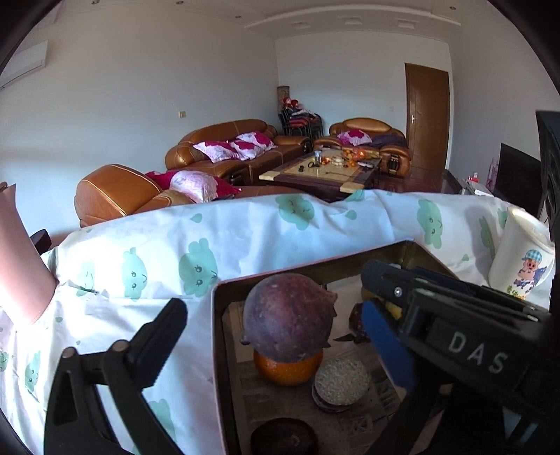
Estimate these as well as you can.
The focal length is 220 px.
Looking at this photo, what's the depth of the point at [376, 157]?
That's 198 centimeters.
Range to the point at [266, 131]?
That's 329 centimeters.
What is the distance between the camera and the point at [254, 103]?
I'd estimate 331 centimeters.
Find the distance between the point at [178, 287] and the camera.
21 centimeters or so.
